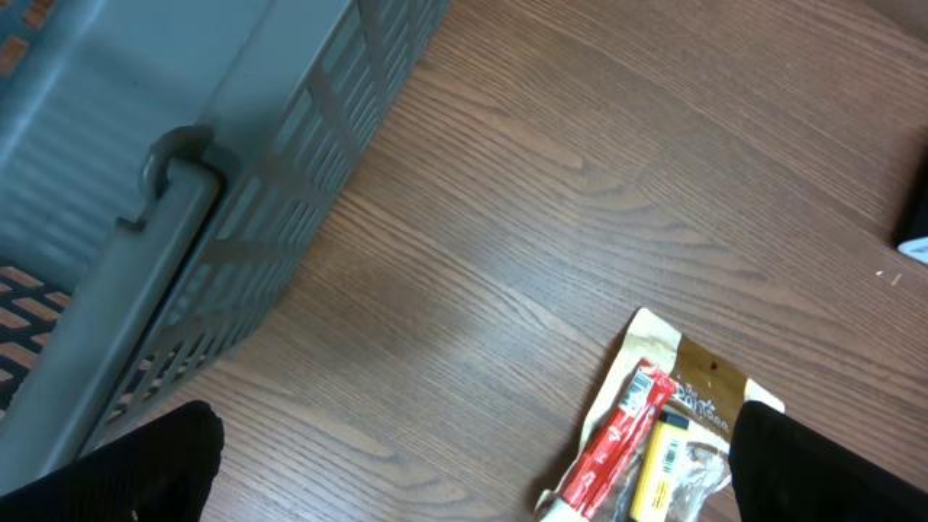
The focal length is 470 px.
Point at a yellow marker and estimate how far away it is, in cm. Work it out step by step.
Position in the image: (659, 479)
Edge pixels: (643, 463), (678, 475)
Size in pixels = sqrt((678 - 643)^2 + (475 - 463)^2) = 37 px
True size: about 2.9 cm
Depth = focal length * true size / size in pixels = 470 * 2.9 / 37 = 36.8 cm
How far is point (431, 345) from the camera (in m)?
0.384
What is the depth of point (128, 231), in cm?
12.6
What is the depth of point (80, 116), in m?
0.362
